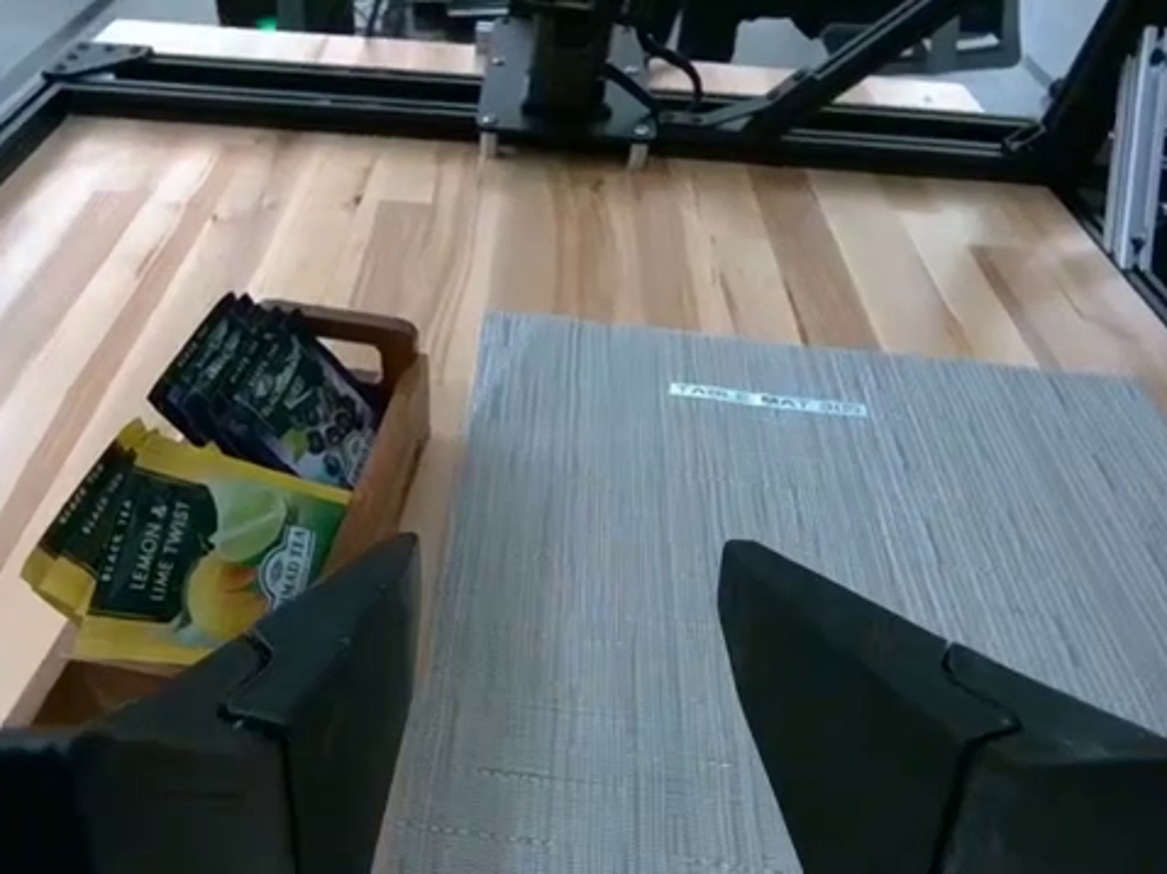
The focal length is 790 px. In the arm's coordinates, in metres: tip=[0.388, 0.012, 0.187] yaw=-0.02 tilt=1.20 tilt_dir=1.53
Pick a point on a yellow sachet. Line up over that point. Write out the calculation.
Yellow sachet: at (181, 538)
Spot straight below the gripper: below the image
Offset right in the image: about -0.110 m
Offset up in the image: about 0.093 m
Image right, in the arm's axes = (cos(yaw), sin(yaw)) = (cos(-0.02), sin(-0.02)) = (1.000, -0.020)
Image up, in the arm's axes = (-sin(yaw), cos(yaw)) = (0.020, 1.000)
Move = offset right * image right + offset up * image up = -0.110 * (1.000, -0.020) + 0.093 * (0.020, 1.000) = (-0.108, 0.095) m
Target = tip + move = (0.388, 0.012) + (-0.108, 0.095) = (0.280, 0.107) m
Length of the move = sqrt((-0.108)^2 + 0.095^2) = 0.144 m
Lined up to begin with (within 0.02 m)? 0.144 >= 0.02, so no
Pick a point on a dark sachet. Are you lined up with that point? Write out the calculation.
Dark sachet: at (262, 382)
Spot straight below the gripper: below the image
Offset right in the image: about -0.105 m
Offset up in the image: about 0.174 m
Image right, in the arm's axes = (cos(yaw), sin(yaw)) = (cos(-0.02), sin(-0.02)) = (1.000, -0.020)
Image up, in the arm's axes = (-sin(yaw), cos(yaw)) = (0.020, 1.000)
Move = offset right * image right + offset up * image up = -0.105 * (1.000, -0.020) + 0.174 * (0.020, 1.000) = (-0.102, 0.176) m
Target = tip + move = (0.388, 0.012) + (-0.102, 0.176) = (0.286, 0.188) m
Length of the move = sqrt((-0.102)^2 + 0.176^2) = 0.203 m
Lined up (within 0.02 m)? 0.203 >= 0.02, so no
